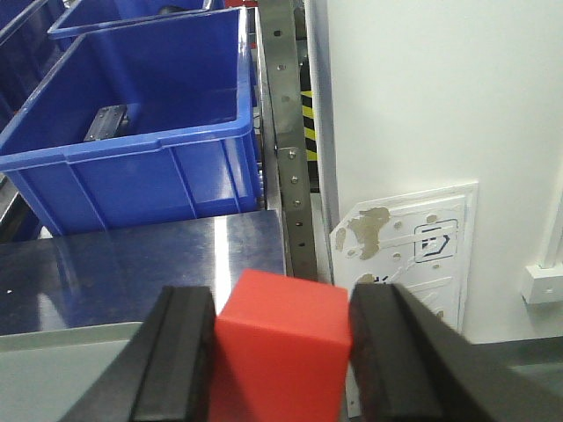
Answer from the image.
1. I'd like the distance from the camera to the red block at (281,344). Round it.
4in
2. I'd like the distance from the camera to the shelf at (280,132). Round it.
29in
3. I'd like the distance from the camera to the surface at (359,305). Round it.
4in
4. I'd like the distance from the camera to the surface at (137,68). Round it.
38in
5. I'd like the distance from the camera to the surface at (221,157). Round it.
24in
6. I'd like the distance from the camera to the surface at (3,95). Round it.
38in
